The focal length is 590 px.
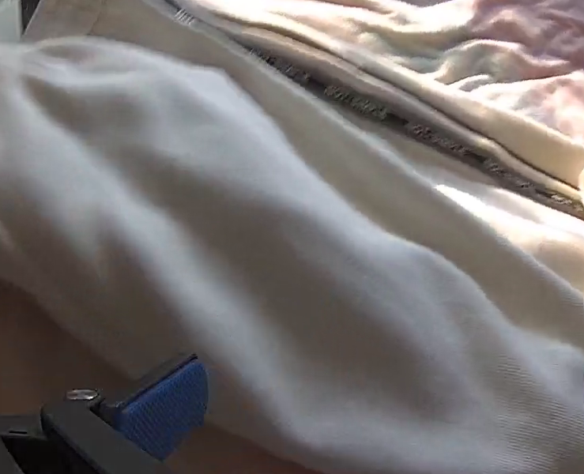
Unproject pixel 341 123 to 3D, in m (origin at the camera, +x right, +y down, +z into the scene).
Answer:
(0.026, -0.060, 0.310)

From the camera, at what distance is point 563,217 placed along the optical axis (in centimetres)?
33.5

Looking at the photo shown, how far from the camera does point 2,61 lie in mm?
244

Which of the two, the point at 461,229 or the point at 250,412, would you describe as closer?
the point at 250,412

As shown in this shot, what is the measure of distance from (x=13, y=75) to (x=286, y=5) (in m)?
0.265

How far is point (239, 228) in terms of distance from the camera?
0.219 m

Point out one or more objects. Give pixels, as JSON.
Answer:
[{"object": "cream zip-up garment", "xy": [552, 269]}]

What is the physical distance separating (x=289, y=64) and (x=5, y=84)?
178mm

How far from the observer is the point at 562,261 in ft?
0.986

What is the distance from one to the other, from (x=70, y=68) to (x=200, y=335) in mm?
141

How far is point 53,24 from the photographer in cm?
31.7

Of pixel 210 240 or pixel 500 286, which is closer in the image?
pixel 210 240

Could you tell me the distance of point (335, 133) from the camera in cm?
30.8

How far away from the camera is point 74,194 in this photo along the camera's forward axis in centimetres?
21.0

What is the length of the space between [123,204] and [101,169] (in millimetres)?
19

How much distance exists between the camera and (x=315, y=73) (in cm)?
35.3

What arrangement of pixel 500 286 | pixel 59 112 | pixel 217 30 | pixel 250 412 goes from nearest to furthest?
pixel 250 412 < pixel 59 112 < pixel 500 286 < pixel 217 30

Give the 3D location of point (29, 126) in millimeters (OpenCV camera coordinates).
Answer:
(-110, -44, 223)
